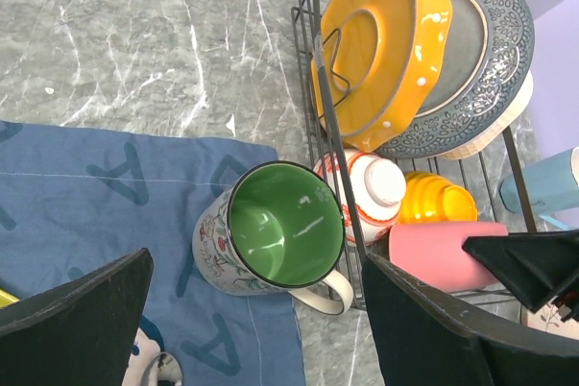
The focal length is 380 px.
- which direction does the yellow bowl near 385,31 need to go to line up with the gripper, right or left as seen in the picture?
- left
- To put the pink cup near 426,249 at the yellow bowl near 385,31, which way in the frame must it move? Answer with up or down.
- up
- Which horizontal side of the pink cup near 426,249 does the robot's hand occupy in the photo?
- left
